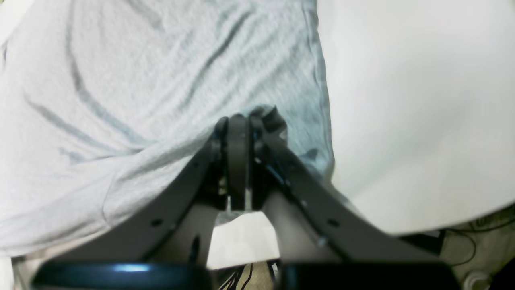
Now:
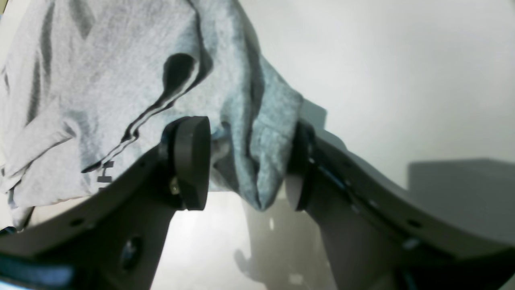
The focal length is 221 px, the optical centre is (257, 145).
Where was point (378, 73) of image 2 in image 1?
[327, 22]
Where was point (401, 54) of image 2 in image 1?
[337, 12]
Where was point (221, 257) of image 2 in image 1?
hidden
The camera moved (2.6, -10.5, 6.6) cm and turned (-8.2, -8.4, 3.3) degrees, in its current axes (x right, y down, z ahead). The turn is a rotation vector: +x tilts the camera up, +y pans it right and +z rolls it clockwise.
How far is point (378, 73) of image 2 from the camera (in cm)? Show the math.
In image 1: (327, 22)
Lens distortion: small
Without the rotation = (327, 22) rotated by (8.2, 8.4, -3.3) degrees = (365, -39)
Disparity in y = -39 - 73 = -112 px
Pixels from centre = -39 - 145 = -184 px
Depth = (focal length * move down - pixels from centre * move ahead) / disparity = (221 * (-10.5) - (-184) * 6.6) / (-112) = (-2320.5 - (-1214.4)) / (-112) = -1106.1 / (-112) = 9.9 cm
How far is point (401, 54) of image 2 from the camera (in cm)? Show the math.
In image 1: (337, 12)
Lens distortion: small
Without the rotation = (337, 12) rotated by (8.2, 8.4, -3.3) degrees = (377, -54)
Disparity in y = -54 - 54 = -108 px
Pixels from centre = -54 - 145 = -199 px
Depth = (focal length * move down - pixels from centre * move ahead) / disparity = (221 * (-10.5) - (-199) * 6.6) / (-108) = (-2320.5 - (-1313.4)) / (-108) = -1007.1 / (-108) = 9.3 cm
